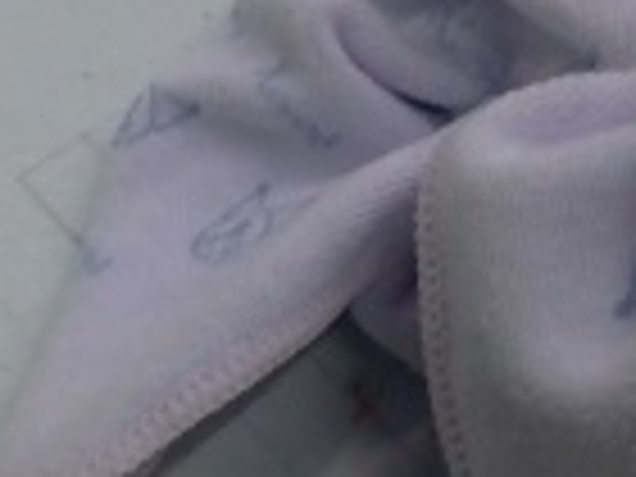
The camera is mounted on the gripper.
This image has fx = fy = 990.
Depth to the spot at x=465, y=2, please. The camera is 7.9 in from the spot at x=465, y=2.
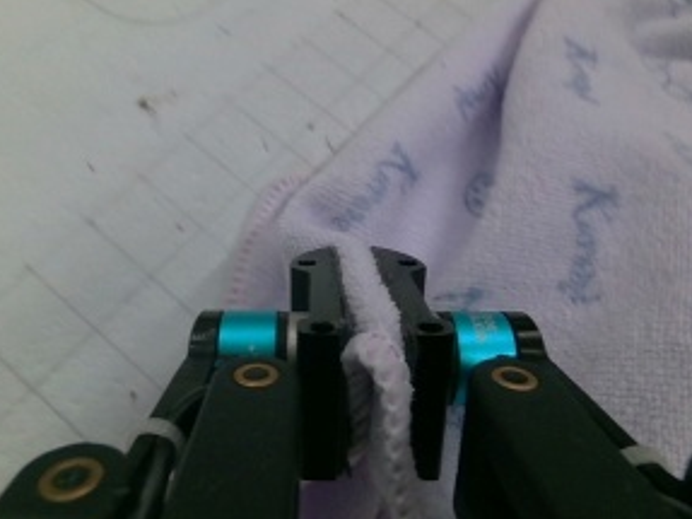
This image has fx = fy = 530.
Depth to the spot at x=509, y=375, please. The camera is 2.9 in from the spot at x=509, y=375.
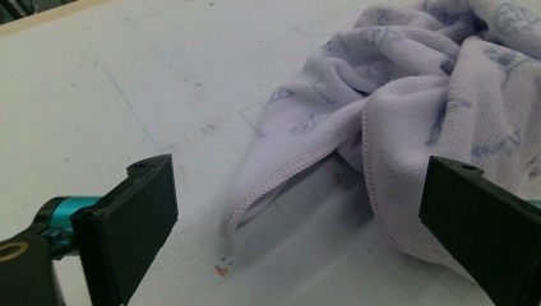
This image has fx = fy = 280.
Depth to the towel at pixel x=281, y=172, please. The camera is 5.9 in from the towel at pixel x=281, y=172.
